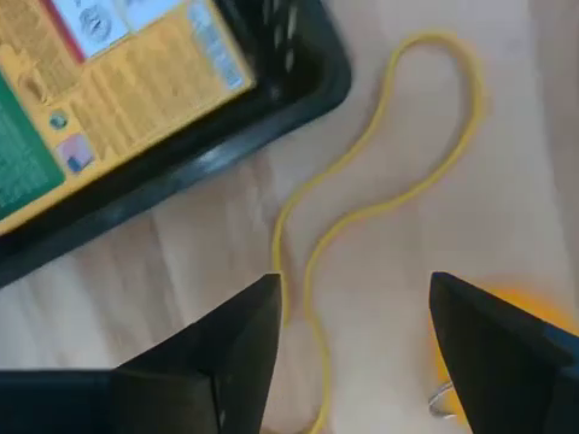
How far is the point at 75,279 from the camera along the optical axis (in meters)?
0.145

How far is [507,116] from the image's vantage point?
0.378 feet

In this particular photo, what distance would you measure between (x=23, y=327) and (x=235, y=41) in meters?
0.128

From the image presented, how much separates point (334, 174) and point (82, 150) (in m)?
0.077

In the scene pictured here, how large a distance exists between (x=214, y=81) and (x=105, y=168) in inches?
1.66

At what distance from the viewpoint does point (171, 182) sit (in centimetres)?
7.5

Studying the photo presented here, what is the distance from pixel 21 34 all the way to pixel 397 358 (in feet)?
0.503

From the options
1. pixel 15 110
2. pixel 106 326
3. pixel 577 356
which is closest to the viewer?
pixel 577 356

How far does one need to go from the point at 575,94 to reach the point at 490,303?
3.06 inches

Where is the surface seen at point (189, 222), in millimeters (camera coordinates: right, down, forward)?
(-33, 2, 136)

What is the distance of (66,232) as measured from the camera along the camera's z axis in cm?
8.1

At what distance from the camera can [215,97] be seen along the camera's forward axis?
115 millimetres

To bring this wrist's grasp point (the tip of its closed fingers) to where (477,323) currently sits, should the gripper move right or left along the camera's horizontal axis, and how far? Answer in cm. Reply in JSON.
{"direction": "right", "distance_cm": 1.8}

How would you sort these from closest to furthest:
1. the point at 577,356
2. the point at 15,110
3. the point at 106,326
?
the point at 577,356, the point at 15,110, the point at 106,326

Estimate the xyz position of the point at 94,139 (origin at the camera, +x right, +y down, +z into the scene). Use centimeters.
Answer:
(-5.8, -2.3, 12.1)

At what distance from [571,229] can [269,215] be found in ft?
0.321

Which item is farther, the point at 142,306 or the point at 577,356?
the point at 142,306

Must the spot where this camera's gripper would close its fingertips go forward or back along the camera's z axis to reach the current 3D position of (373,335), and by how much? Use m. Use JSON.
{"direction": "forward", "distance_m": 0.023}

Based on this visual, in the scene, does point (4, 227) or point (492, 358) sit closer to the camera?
point (492, 358)

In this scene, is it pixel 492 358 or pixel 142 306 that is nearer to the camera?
pixel 492 358

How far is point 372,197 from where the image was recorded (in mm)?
125

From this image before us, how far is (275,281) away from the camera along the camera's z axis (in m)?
0.101

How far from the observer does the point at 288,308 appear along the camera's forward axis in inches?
5.30

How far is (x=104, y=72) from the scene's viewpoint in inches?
4.66

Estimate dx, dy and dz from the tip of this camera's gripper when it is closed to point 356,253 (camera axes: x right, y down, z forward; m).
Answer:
(0.002, -0.008, 0.020)

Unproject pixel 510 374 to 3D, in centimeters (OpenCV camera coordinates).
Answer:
(3.9, 2.8, 6.6)

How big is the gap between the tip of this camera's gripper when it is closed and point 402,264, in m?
0.026
